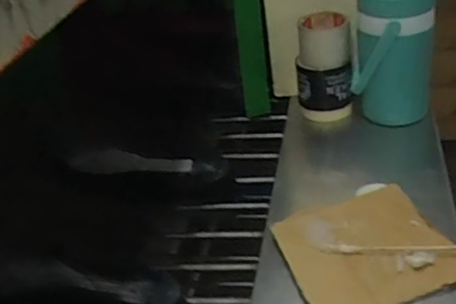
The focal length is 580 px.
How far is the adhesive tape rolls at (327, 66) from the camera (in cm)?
94.7
